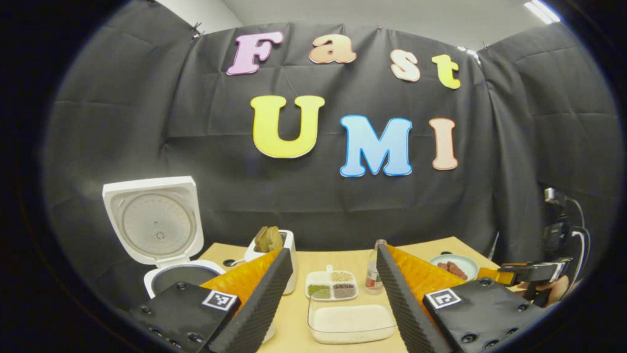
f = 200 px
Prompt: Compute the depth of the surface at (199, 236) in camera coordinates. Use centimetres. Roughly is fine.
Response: The surface at (199, 236) sits about 47 cm away.

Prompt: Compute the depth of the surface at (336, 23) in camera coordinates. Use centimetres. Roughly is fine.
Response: The surface at (336, 23) sits about 83 cm away.

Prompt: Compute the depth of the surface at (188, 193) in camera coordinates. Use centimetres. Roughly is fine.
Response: The surface at (188, 193) sits about 42 cm away.

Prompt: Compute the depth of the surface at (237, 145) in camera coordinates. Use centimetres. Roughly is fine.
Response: The surface at (237, 145) sits about 88 cm away.

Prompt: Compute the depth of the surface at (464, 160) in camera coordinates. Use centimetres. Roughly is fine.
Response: The surface at (464, 160) sits about 87 cm away.

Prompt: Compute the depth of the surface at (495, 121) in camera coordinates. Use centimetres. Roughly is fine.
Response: The surface at (495, 121) sits about 67 cm away.

